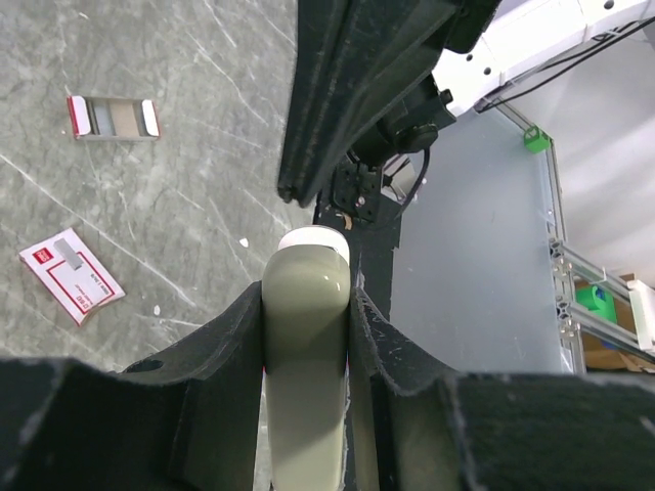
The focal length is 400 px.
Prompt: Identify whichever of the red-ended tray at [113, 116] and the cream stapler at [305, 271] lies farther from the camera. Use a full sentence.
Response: When the red-ended tray at [113, 116] and the cream stapler at [305, 271] are compared by camera distance, the farther is the red-ended tray.

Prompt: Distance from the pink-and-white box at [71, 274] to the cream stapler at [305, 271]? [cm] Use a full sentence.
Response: The distance from the cream stapler at [305, 271] to the pink-and-white box at [71, 274] is 25.8cm.

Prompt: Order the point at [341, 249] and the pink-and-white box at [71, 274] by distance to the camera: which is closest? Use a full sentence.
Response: Of the point at [341, 249] and the pink-and-white box at [71, 274], the one in front from the camera's view is the point at [341, 249].

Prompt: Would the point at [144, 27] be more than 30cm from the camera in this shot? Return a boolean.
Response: True

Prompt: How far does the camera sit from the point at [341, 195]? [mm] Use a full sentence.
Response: The point at [341, 195] sits 481mm from the camera.

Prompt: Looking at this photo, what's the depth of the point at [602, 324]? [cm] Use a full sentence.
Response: Relative to the camera, the point at [602, 324] sits at a depth of 74.6cm.

